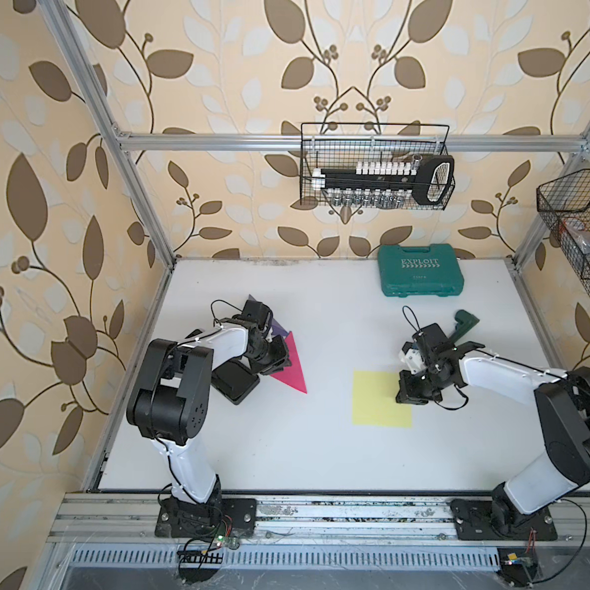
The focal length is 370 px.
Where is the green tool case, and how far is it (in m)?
(420, 269), 1.138 m
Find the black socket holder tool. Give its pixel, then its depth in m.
(425, 179), 0.855 m
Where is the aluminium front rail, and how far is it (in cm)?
(385, 519), 75.9 cm
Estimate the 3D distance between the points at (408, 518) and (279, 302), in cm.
72.8
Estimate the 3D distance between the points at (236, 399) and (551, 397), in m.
0.673
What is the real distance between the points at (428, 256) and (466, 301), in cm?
18.3
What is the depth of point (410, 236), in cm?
119.7
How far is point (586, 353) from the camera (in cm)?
95.8
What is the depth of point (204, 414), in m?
0.545
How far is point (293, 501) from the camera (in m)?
0.779
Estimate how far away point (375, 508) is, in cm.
76.5
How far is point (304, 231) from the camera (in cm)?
118.5
